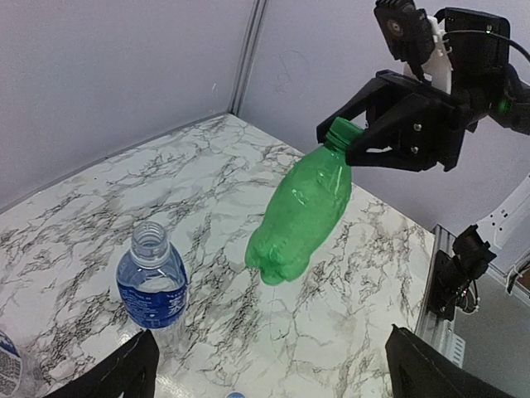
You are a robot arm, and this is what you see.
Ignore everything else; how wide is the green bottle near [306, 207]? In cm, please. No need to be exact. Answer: approx. 6 centimetres
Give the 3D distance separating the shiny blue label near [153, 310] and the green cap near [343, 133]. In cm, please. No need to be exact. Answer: approx. 21 centimetres
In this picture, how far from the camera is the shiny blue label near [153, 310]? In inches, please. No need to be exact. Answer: approx. 8 inches
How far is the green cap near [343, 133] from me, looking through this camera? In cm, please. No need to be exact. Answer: approx. 20 centimetres
